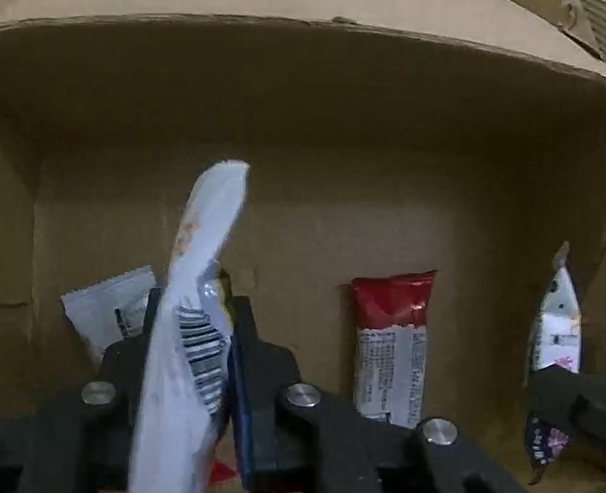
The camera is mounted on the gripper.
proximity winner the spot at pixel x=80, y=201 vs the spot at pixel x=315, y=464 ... the spot at pixel x=315, y=464
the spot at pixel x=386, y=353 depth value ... 0.204 meters
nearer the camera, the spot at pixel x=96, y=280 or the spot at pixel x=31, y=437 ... the spot at pixel x=31, y=437
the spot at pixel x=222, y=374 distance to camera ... 0.090 meters
